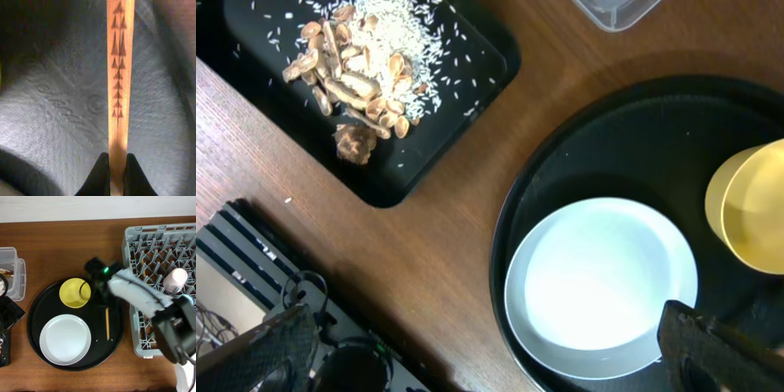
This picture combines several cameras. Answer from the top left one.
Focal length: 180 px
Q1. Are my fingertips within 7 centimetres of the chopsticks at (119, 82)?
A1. yes

